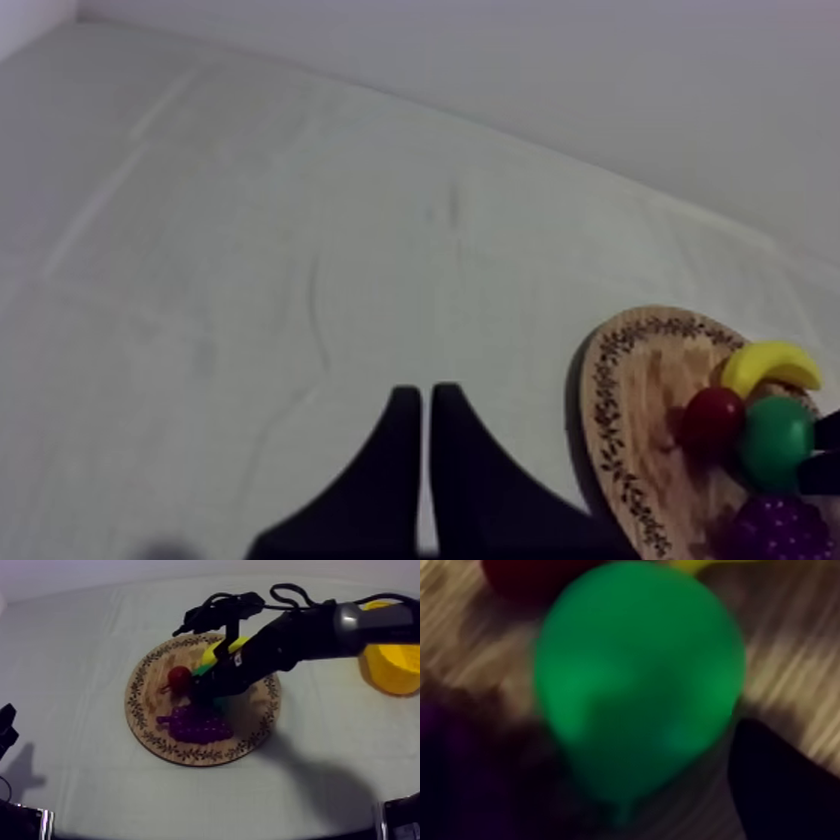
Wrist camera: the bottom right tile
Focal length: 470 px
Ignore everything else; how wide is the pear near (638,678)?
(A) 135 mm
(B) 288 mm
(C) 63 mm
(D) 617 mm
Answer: (C)
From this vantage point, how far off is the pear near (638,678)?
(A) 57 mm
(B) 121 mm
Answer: (B)
